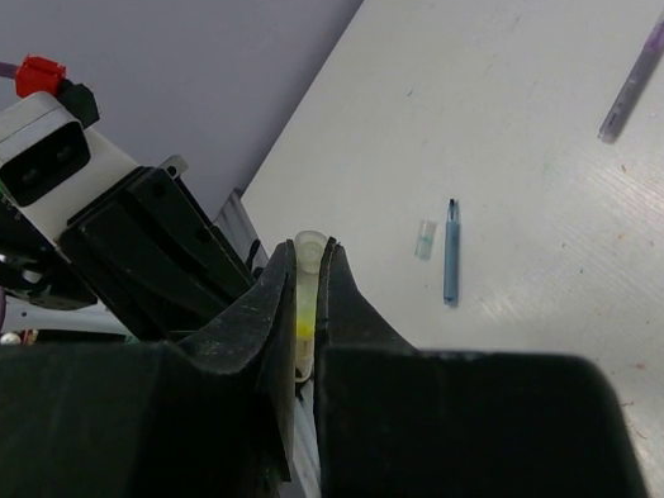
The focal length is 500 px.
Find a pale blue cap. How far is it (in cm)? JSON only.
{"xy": [425, 238], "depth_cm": 52.3}
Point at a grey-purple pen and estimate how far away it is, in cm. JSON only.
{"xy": [641, 72], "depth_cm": 39.8}
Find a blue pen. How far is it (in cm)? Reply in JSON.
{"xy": [451, 254], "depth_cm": 48.3}
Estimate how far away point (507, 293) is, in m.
0.432
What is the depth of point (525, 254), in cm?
43.1
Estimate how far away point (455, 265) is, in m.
0.479
